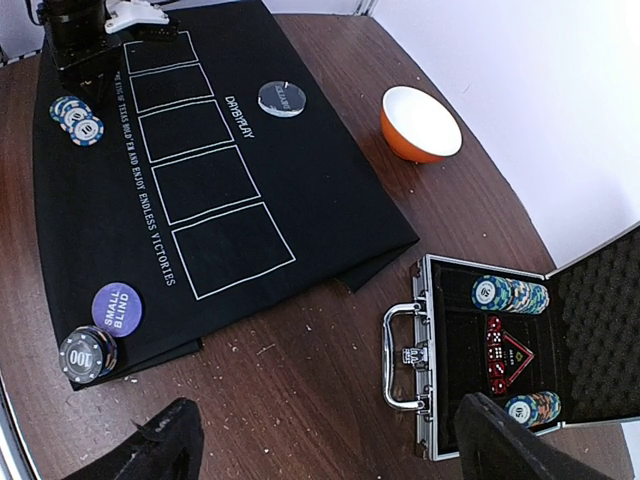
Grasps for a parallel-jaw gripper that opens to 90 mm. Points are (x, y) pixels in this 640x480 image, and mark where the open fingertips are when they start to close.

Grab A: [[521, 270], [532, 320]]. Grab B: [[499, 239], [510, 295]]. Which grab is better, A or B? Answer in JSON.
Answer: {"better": "A", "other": "finger_hits_object"}

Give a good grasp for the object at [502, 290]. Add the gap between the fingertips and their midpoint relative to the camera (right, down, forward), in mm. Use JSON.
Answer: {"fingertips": [[517, 275], [524, 315]], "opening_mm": 52, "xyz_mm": [237, 69, 359]}

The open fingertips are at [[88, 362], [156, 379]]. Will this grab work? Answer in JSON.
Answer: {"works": false, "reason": "finger_hits_object"}

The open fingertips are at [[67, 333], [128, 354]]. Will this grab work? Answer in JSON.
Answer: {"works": true}

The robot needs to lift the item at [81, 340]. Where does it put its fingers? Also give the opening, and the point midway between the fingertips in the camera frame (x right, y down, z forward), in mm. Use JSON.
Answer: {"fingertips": [[81, 396], [105, 317]], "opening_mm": 69, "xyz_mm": [-183, 94, 214]}

